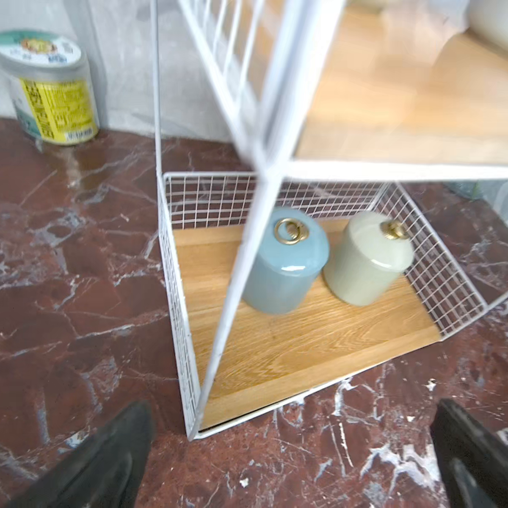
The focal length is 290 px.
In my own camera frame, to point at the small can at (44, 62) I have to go up.
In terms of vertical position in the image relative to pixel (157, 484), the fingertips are further up.
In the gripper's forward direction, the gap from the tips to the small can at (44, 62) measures 28.4cm.
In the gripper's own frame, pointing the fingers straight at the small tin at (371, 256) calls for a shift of 7.8cm to the right and 4.0cm down.
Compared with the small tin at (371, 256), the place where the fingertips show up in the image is lower.
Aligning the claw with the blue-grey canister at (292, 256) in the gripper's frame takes 0.1cm to the right and 2.3cm down.
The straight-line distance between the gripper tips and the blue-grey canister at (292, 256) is 15.2cm.
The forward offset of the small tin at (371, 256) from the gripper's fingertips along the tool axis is 18.3cm.
